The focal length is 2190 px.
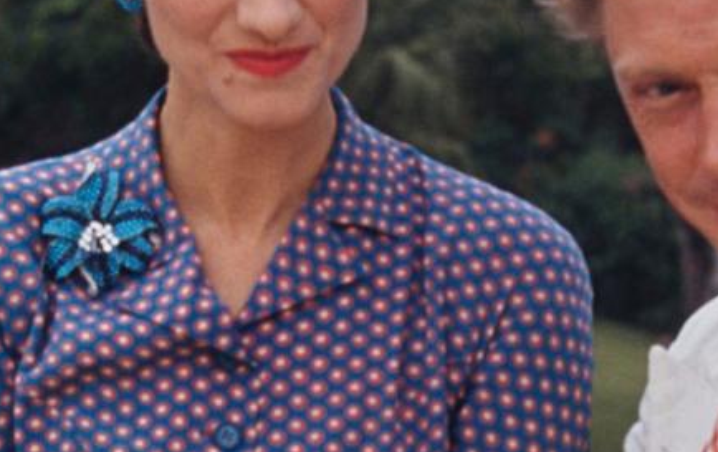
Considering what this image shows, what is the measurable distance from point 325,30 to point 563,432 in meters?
0.62

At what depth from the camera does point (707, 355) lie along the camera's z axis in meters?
2.64

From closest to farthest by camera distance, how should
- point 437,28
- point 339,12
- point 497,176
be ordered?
point 339,12 → point 437,28 → point 497,176

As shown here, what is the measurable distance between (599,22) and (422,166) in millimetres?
567

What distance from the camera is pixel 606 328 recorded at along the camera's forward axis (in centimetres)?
1549

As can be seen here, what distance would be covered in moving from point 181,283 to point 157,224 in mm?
119

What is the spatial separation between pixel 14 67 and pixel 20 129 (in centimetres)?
146

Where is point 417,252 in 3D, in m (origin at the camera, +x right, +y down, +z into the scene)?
(0.08, 0.04, 2.91)

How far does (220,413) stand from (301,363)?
4.9 inches

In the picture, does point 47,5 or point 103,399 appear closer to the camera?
point 103,399

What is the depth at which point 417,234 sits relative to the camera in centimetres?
292

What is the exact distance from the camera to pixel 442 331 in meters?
2.87

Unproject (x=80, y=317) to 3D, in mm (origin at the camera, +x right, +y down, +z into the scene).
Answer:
(-356, 116, 2824)

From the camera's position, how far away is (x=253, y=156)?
289cm

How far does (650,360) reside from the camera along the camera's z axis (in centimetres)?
276

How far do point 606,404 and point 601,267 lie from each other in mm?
2860

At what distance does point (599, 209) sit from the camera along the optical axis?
1546cm

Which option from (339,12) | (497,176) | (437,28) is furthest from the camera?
(497,176)

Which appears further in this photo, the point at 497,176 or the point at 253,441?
the point at 497,176

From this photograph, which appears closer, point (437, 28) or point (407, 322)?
point (407, 322)

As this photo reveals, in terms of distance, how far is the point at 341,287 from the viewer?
9.43 feet

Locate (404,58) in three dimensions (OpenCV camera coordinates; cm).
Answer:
(25, -92, 1198)

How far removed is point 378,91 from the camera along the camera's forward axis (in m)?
12.1
